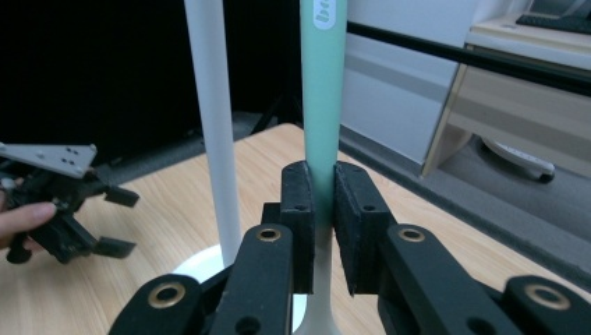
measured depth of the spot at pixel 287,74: 1.52 m
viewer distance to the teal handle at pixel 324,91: 0.09 m
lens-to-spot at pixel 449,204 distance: 1.44 m
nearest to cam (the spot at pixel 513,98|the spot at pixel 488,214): The spot at pixel 513,98
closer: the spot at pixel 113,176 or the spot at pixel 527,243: The spot at pixel 527,243
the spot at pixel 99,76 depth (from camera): 1.28 m
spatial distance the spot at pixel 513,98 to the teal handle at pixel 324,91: 1.44 m
